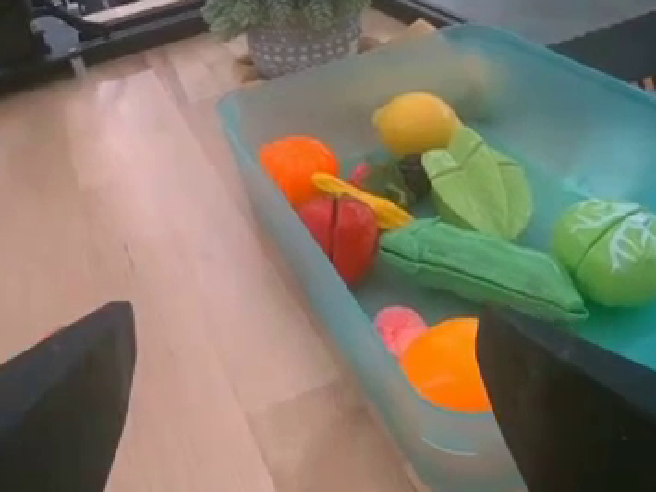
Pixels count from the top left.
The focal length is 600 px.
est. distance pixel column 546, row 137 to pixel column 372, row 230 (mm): 151
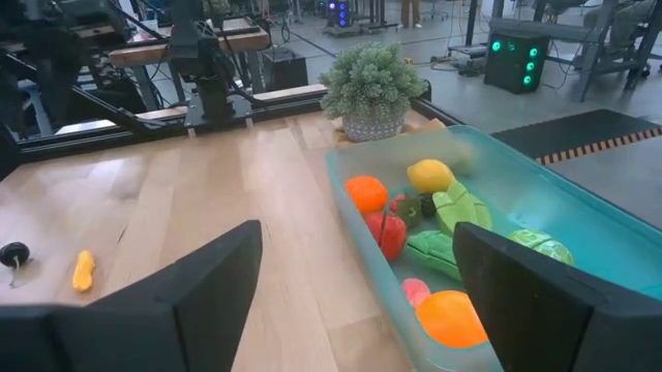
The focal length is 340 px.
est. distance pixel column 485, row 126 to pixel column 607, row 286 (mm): 2998
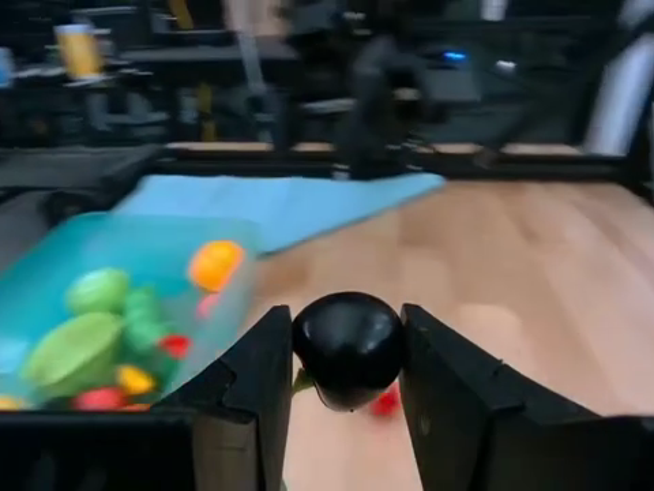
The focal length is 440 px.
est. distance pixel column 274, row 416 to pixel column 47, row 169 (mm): 3644
